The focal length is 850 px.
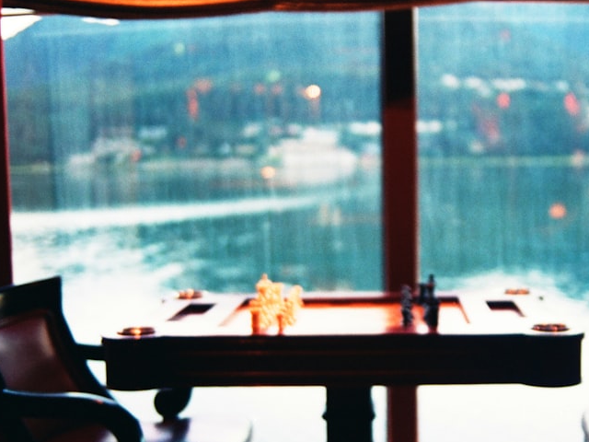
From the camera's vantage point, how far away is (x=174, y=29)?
354 cm

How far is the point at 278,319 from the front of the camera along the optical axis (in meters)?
2.54

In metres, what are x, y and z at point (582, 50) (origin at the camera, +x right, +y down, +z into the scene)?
(1.17, -0.70, 3.43)

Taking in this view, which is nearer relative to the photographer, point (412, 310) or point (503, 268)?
point (412, 310)

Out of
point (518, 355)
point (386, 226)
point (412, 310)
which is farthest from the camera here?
point (386, 226)

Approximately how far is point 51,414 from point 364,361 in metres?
0.85

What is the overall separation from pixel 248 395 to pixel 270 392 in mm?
94

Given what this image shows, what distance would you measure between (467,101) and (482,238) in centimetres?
57

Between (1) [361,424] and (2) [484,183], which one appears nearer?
(1) [361,424]

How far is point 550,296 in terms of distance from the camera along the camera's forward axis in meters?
3.53

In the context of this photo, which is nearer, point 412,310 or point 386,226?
point 412,310

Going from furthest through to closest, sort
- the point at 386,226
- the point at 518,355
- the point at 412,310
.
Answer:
the point at 386,226, the point at 412,310, the point at 518,355

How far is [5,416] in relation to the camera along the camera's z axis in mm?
2365

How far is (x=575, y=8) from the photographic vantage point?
341cm

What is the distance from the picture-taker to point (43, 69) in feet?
11.7

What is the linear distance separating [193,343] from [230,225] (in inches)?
48.0

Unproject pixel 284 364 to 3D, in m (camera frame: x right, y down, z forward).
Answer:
(-0.03, 0.40, 2.39)

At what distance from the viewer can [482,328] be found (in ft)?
7.92

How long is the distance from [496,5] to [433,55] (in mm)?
328

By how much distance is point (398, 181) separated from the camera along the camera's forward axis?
3400 mm

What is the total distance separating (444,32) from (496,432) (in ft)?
5.52

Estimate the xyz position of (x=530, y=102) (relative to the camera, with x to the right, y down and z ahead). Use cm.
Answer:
(97, -49, 347)

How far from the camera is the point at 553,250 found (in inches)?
138
